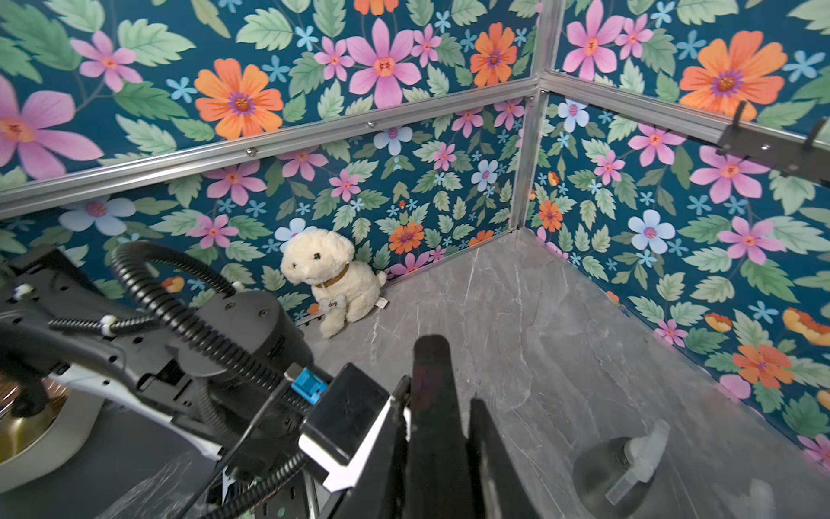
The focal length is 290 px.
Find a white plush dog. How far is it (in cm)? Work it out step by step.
Location: (318, 254)
Edges: (306, 230), (362, 317)
Apparent size = sqrt((362 - 306)^2 + (317 - 230)^2) = 103 px
True size ≈ 21.9 cm
Depth = focal length * true size / apparent size = 290 * 21.9 / 103 = 61.7 cm
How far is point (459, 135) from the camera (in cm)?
69.0
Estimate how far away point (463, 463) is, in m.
0.066
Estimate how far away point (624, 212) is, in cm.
63.1
